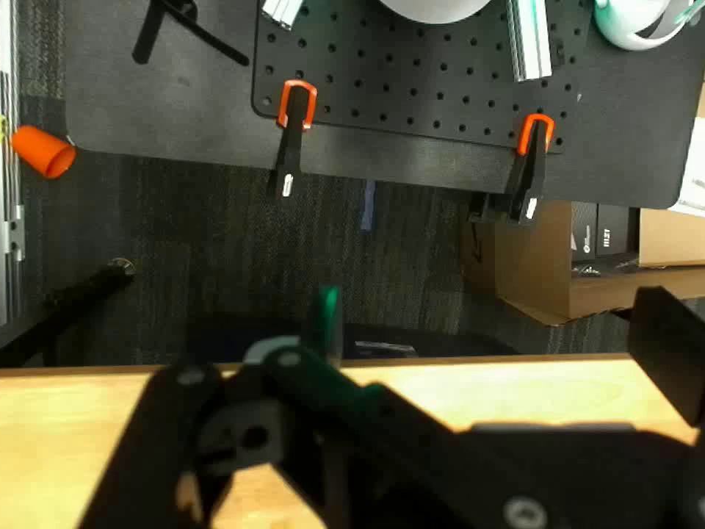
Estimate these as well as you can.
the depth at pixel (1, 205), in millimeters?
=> ~1131 mm
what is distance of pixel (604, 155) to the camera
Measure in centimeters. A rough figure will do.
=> ~52 cm
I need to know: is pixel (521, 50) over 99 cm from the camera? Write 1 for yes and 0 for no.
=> 0
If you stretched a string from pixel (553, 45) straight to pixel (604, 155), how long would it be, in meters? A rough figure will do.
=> ~0.12 m
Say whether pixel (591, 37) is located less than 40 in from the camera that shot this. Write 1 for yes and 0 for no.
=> 1
